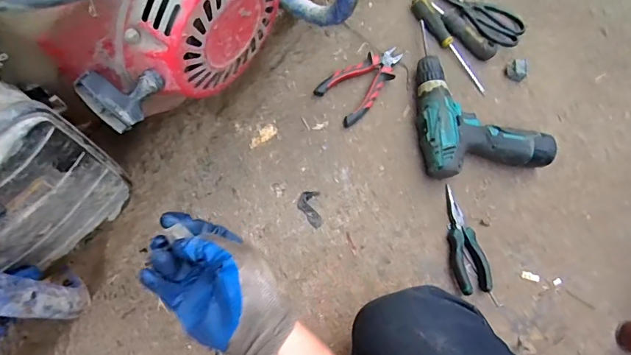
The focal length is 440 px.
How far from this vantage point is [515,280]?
61.3cm

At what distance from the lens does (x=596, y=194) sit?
623 mm

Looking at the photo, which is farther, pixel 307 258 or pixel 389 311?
pixel 307 258

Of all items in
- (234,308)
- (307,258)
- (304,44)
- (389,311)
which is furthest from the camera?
(304,44)

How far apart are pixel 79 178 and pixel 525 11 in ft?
2.118

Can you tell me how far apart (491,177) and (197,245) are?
44.7cm

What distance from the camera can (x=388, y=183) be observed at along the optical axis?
62.5cm

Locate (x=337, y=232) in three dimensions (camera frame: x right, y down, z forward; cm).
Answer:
(3.0, 7.4, 60.3)

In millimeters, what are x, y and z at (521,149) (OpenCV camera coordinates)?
(280, -38, 602)

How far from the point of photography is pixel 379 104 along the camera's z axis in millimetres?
649

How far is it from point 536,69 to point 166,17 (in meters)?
0.559

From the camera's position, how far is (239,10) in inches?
13.94

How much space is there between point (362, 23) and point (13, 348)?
596mm

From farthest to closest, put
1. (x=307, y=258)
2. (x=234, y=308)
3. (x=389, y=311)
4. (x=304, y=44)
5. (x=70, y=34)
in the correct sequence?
(x=304, y=44) > (x=307, y=258) > (x=389, y=311) > (x=234, y=308) > (x=70, y=34)

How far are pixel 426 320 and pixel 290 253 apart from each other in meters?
0.206

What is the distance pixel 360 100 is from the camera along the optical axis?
2.097 ft

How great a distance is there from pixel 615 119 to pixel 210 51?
1.944 ft

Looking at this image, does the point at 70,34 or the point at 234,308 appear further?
the point at 234,308

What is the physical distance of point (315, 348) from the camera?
34.9 centimetres

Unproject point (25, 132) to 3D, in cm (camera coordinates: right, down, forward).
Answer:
(-14.8, -2.3, 22.6)

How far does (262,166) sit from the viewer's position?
0.608 m

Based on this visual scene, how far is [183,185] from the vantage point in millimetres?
570

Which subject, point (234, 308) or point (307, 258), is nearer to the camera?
point (234, 308)
